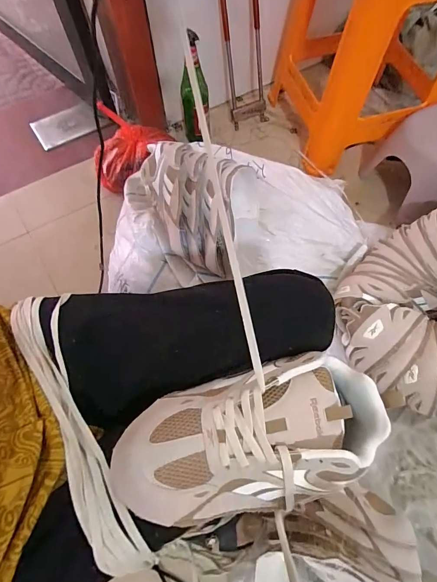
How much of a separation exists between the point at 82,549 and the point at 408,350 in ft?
1.689

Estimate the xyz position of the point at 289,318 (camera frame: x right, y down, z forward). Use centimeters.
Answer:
(8.1, 3.1, 37.1)

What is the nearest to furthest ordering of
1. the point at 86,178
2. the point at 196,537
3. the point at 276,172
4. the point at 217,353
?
the point at 217,353 → the point at 196,537 → the point at 276,172 → the point at 86,178

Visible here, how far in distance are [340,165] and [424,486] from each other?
79.7 cm

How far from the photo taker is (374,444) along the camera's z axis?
32.2cm

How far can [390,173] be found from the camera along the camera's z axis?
919 millimetres

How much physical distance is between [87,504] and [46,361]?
0.143m

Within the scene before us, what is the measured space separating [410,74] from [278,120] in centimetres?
44.3

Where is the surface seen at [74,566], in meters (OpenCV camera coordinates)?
(-0.143, 0.276, 0.354)

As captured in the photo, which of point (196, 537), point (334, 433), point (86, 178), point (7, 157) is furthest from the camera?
point (7, 157)

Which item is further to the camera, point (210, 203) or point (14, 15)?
point (14, 15)

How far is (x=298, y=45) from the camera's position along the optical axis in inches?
38.19

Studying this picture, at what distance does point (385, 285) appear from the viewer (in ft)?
2.088

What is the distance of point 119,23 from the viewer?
69.0 cm

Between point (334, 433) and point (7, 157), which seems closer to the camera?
point (334, 433)

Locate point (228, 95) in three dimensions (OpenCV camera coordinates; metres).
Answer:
(0.033, -0.564, 0.943)

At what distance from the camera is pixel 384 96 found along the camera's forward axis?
1034 millimetres

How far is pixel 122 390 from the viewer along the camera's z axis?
0.367 metres

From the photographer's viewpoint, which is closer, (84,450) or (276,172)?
(84,450)

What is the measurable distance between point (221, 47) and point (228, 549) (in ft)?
3.533

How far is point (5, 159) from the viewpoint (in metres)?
0.946

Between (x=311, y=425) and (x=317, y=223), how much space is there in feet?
1.809

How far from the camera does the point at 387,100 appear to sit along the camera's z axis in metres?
1.040
